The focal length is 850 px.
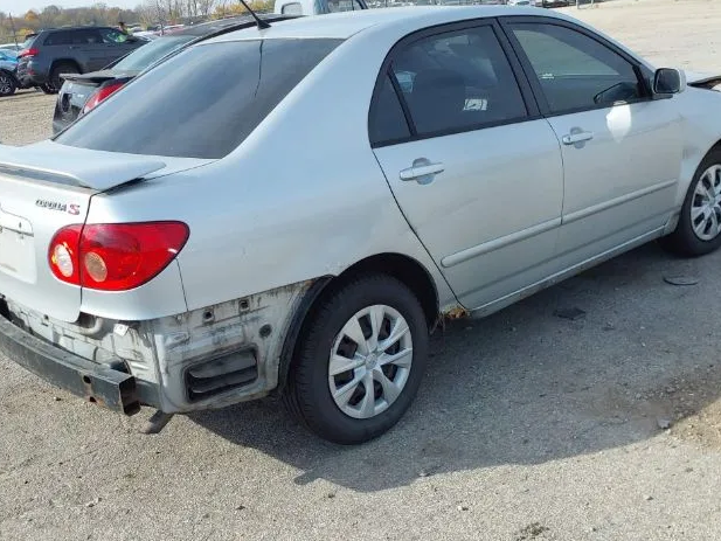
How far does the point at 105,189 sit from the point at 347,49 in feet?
4.34

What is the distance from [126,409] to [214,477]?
0.61m

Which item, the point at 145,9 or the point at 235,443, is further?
the point at 145,9

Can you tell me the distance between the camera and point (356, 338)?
3.54 metres

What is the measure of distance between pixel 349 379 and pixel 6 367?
2.22 m

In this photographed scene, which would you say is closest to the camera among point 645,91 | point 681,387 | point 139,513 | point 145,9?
point 139,513

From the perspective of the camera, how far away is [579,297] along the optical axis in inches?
205

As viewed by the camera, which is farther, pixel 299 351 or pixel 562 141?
pixel 562 141

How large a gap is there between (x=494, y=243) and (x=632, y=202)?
1.25 metres

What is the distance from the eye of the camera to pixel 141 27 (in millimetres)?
53329

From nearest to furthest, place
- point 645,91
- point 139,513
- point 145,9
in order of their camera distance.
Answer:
point 139,513, point 645,91, point 145,9

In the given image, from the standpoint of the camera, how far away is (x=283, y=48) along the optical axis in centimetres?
393

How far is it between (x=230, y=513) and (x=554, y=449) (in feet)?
4.45

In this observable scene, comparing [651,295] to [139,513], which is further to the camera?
[651,295]

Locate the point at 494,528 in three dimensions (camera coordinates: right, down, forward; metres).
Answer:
(0.49, 0.93, 3.05)

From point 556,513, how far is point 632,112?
2.60 metres

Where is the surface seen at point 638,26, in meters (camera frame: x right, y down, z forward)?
(8.84, -7.75, 27.32)

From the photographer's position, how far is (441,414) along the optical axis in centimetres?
391

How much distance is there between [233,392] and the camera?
3224 mm

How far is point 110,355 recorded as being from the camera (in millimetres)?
3156

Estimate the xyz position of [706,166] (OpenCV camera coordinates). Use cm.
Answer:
(220, -66, 545)

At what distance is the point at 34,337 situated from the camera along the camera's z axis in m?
3.50

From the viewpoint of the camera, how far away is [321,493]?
3.35 m
